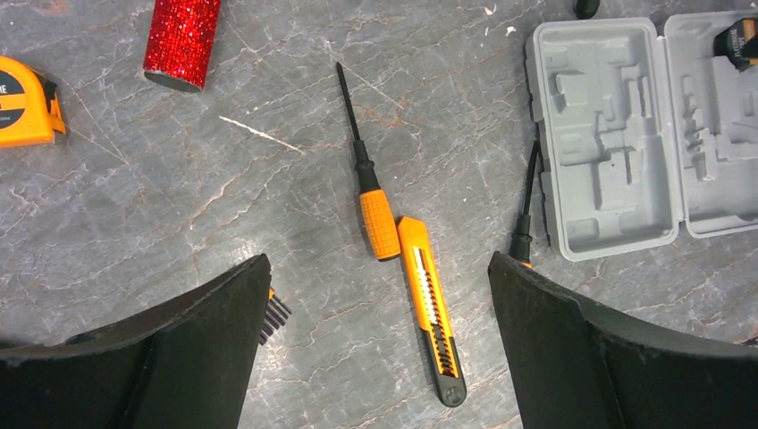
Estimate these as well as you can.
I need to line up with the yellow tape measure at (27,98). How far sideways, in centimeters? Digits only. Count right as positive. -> -23.4
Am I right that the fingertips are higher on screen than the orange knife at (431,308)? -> yes
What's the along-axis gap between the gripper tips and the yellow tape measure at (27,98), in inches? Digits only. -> 5.6
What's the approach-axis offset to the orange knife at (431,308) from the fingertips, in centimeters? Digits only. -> 6.0
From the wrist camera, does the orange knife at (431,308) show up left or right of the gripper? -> right
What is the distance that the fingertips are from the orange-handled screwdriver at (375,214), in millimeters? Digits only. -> 150
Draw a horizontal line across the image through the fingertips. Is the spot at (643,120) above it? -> yes
